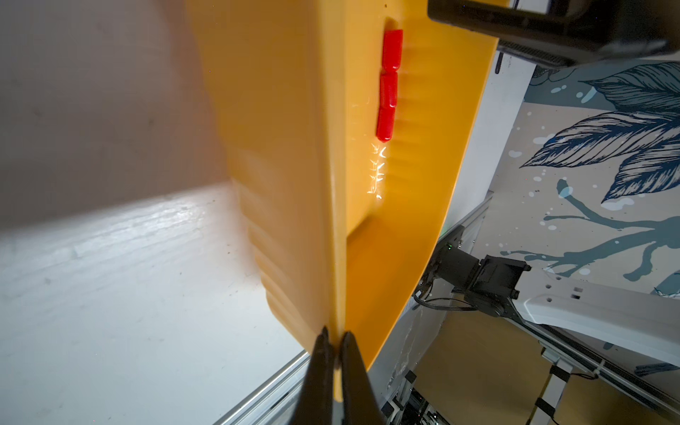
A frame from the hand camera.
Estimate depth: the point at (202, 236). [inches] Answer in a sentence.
The estimated depth of the point at (202, 236) from the camera is 5.0 inches.
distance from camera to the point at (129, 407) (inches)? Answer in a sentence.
In this image, the depth of the point at (129, 407) is roughly 5.3 inches.
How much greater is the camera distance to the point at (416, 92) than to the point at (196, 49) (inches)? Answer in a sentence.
In this image, the point at (416, 92) is behind the point at (196, 49) by roughly 3.2 inches.
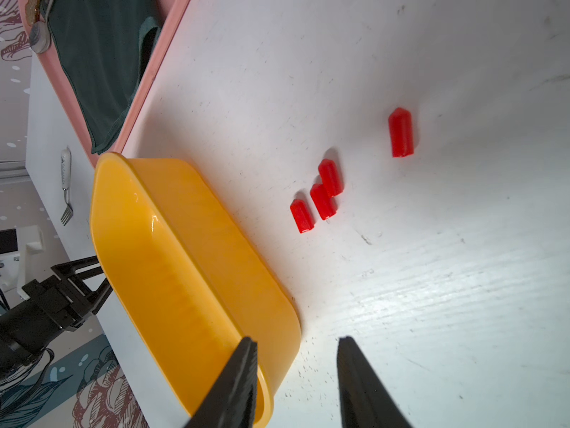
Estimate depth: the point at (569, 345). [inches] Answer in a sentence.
The estimated depth of the point at (569, 345) from the camera is 4.6 inches.
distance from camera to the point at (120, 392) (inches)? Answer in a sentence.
In this image, the depth of the point at (120, 392) is roughly 25.8 inches.
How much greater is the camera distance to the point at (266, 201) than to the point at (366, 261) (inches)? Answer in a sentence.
In this image, the point at (266, 201) is behind the point at (366, 261) by roughly 1.5 inches.
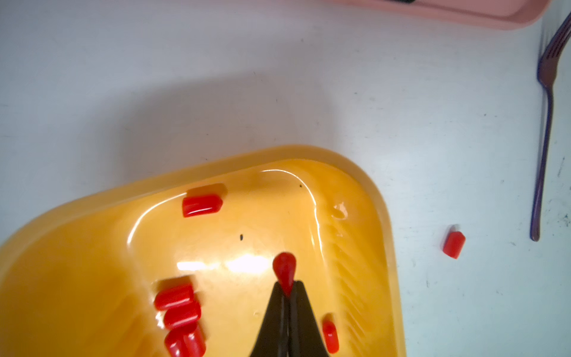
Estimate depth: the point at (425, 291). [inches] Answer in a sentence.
The estimated depth of the point at (425, 291) from the camera is 7.9 inches.
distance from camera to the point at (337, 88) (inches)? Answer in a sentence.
In this image, the depth of the point at (337, 88) is roughly 5.7 inches.
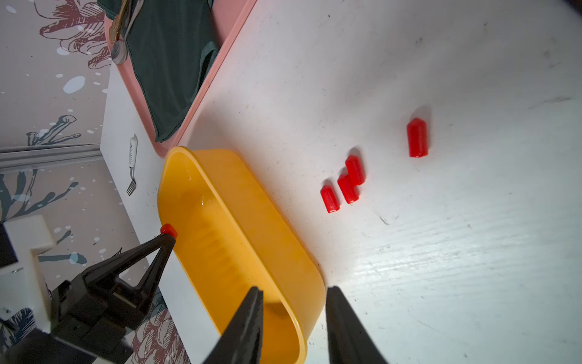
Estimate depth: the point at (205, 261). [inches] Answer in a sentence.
The estimated depth of the point at (205, 261) from the camera is 11.7 inches.
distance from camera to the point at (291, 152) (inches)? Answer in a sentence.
In this image, the depth of the point at (291, 152) is roughly 8.3 inches.
